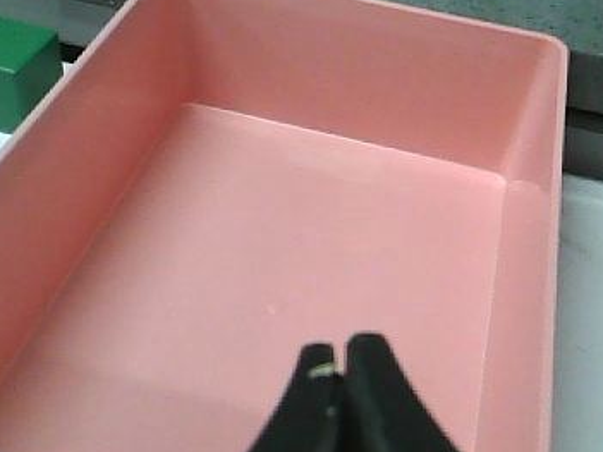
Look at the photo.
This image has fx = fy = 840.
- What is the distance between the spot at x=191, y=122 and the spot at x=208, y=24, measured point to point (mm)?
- 66 millimeters
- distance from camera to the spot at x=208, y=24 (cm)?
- 51.7 centimeters
